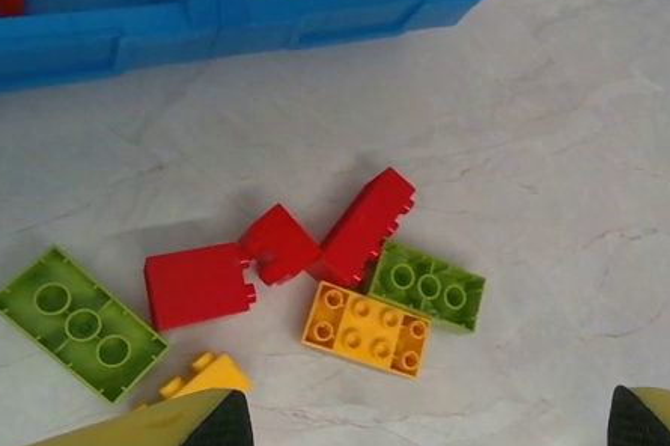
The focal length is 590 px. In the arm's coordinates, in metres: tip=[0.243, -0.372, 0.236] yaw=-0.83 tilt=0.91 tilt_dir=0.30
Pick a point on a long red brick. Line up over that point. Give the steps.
Long red brick: pixel (366, 228)
Spot straight below the gripper: (203, 412)
Error right in the image ≈ 0.063 m
Error up in the image ≈ 0.088 m
Image right, in the arm's axes = (cos(yaw), sin(yaw)) = (cos(-0.83), sin(-0.83)) = (0.675, -0.738)
Image up, in the arm's axes = (-sin(yaw), cos(yaw)) = (0.738, 0.675)
Move = error right · image right + error up · image up = 0.063 · (0.675, -0.738) + 0.088 · (0.738, 0.675) = (0.107, 0.013) m
Target = tip + move = (0.243, -0.372) + (0.107, 0.013) = (0.350, -0.359) m
Distance to move = √(0.107² + 0.013²) = 0.108 m
Lined up to begin with (within 0.02 m)? 0.108 ≥ 0.02, so no
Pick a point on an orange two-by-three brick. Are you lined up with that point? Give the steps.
Orange two-by-three brick: pixel (366, 330)
Spot straight below the gripper: (203, 412)
Error right in the image ≈ 0.070 m
Error up in the image ≈ 0.039 m
Image right, in the arm's axes = (cos(yaw), sin(yaw)) = (cos(-0.83), sin(-0.83)) = (0.675, -0.738)
Image up, in the arm's axes = (-sin(yaw), cos(yaw)) = (0.738, 0.675)
Move = error right · image right + error up · image up = 0.070 · (0.675, -0.738) + 0.039 · (0.738, 0.675) = (0.076, -0.025) m
Target = tip + move = (0.243, -0.372) + (0.076, -0.025) = (0.319, -0.397) m
Distance to move = √(0.076² + (-0.025)²) = 0.080 m
Lined up (within 0.02 m)? 0.080 ≥ 0.02, so no
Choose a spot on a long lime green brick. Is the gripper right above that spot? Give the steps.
Long lime green brick: pixel (76, 323)
Spot straight below the gripper: (203, 412)
Error right in the image ≈ -0.057 m
Error up in the image ≈ 0.035 m
Image right, in the arm's axes = (cos(yaw), sin(yaw)) = (cos(-0.83), sin(-0.83)) = (0.675, -0.738)
Image up, in the arm's axes = (-sin(yaw), cos(yaw)) = (0.738, 0.675)
Move = error right · image right + error up · image up = -0.057 · (0.675, -0.738) + 0.035 · (0.738, 0.675) = (-0.013, 0.066) m
Target = tip + move = (0.243, -0.372) + (-0.013, 0.066) = (0.230, -0.306) m
Distance to move = √((-0.013)² + 0.066²) = 0.067 m
Lined up (within 0.02 m)? 0.067 ≥ 0.02, so no
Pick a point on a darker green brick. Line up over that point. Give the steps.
Darker green brick: pixel (428, 285)
Spot straight below the gripper: (203, 412)
Error right in the image ≈ 0.106 m
Error up in the image ≈ 0.066 m
Image right, in the arm's axes = (cos(yaw), sin(yaw)) = (cos(-0.83), sin(-0.83)) = (0.675, -0.738)
Image up, in the arm's axes = (-sin(yaw), cos(yaw)) = (0.738, 0.675)
Move = error right · image right + error up · image up = 0.106 · (0.675, -0.738) + 0.066 · (0.738, 0.675) = (0.120, -0.034) m
Target = tip + move = (0.243, -0.372) + (0.120, -0.034) = (0.363, -0.406) m
Distance to move = √(0.120² + (-0.034)²) = 0.125 m
Lined up to begin with (within 0.02 m)? 0.125 ≥ 0.02, so no
